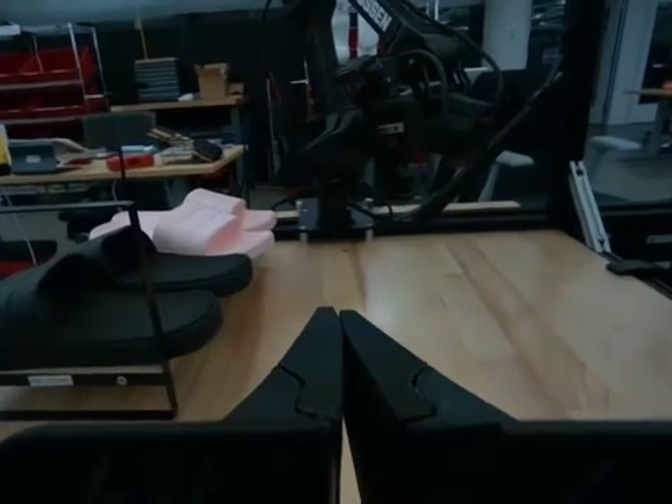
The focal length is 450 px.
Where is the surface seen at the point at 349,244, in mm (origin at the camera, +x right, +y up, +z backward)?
(20, 12, -749)

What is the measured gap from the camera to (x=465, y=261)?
0.67m

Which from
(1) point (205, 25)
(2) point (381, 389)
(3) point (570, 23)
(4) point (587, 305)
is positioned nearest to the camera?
(2) point (381, 389)

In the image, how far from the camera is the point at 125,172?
6.706ft

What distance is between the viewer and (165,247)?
51.4 cm

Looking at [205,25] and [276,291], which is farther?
[205,25]

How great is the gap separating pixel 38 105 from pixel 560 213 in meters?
4.60

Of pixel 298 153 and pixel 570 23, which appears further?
pixel 570 23

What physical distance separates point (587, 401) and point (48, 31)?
484.8 cm

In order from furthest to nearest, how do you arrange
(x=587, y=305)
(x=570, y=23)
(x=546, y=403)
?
(x=570, y=23)
(x=587, y=305)
(x=546, y=403)

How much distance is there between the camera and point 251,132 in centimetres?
412.2

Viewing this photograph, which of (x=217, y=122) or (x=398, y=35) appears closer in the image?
(x=398, y=35)

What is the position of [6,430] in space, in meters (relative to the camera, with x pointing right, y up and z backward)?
(-0.275, -0.149, -0.351)

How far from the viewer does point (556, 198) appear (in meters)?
0.79

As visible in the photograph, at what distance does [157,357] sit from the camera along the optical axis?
0.34 metres

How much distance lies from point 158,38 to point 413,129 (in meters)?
4.09

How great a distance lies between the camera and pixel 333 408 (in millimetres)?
63

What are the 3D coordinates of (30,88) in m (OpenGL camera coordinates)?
(-2.767, 1.479, -3.854)

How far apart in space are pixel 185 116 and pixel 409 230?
361.4 centimetres

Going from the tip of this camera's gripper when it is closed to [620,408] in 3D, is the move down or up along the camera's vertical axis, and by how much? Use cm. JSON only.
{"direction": "down", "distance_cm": 10.4}

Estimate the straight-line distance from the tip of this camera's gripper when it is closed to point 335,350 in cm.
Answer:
2.9

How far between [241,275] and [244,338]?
7.5 centimetres

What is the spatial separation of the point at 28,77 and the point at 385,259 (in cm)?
454.3

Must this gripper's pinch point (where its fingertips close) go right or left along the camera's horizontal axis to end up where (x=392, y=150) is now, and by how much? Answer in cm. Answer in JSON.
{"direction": "right", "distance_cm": 6.6}

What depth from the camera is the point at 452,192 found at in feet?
2.53

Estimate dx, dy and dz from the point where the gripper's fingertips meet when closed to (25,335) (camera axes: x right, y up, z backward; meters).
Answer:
(-0.246, -0.046, -0.226)

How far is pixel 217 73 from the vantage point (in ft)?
12.37
